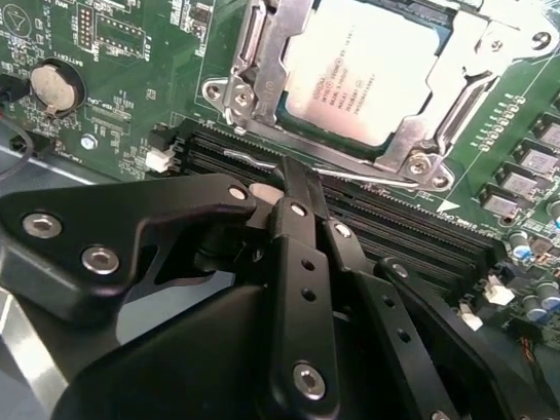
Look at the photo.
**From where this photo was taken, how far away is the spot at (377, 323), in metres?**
About 0.086 metres from the camera.

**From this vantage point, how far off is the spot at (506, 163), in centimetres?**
It's 15.2 centimetres away.

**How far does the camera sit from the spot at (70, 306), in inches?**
Around 2.5 inches.

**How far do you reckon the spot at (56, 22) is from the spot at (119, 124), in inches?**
That's roughly 1.8 inches.

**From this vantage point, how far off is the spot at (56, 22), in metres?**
0.156 metres.

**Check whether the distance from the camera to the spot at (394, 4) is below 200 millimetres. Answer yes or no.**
Yes

